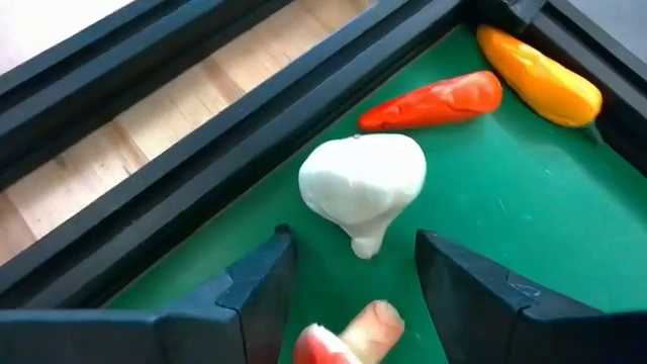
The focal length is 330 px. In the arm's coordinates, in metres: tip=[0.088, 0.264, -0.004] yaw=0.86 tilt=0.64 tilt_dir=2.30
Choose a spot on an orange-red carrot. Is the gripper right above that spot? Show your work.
Orange-red carrot: at (436, 100)
Where the gripper would land: (356, 242)
Offset right in the picture ≈ 0.029 m
Offset up in the picture ≈ 0.051 m
Picture right, in the arm's axes = (cos(yaw), sin(yaw)) = (cos(0.86), sin(0.86)) = (0.652, 0.758)
Picture up, in the arm's axes = (-sin(yaw), cos(yaw)) = (-0.758, 0.652)
Move = offset right × picture right + offset up × picture up = 0.029 × (0.652, 0.758) + 0.051 × (-0.758, 0.652) = (-0.020, 0.055) m
New position = tip + move = (0.088, 0.264) + (-0.020, 0.055) = (0.068, 0.319) m
Length of the move = √((-0.020)² + 0.055²) = 0.059 m
Lined up (within 0.02 m)? 0.059 ≥ 0.02, so no
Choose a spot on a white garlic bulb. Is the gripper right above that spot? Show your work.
White garlic bulb: at (362, 187)
Where the gripper would land: (356, 242)
Offset right in the picture ≈ -0.003 m
Offset up in the picture ≈ 0.014 m
Picture right, in the arm's axes = (cos(yaw), sin(yaw)) = (cos(0.86), sin(0.86)) = (0.652, 0.758)
Picture up, in the arm's axes = (-sin(yaw), cos(yaw)) = (-0.758, 0.652)
Move = offset right × picture right + offset up × picture up = -0.003 × (0.652, 0.758) + 0.014 × (-0.758, 0.652) = (-0.013, 0.007) m
New position = tip + move = (0.088, 0.264) + (-0.013, 0.007) = (0.075, 0.271) m
Length of the move = √((-0.013)² + 0.007²) = 0.015 m
Lined up (within 0.02 m)? 0.015 < 0.02, so yes
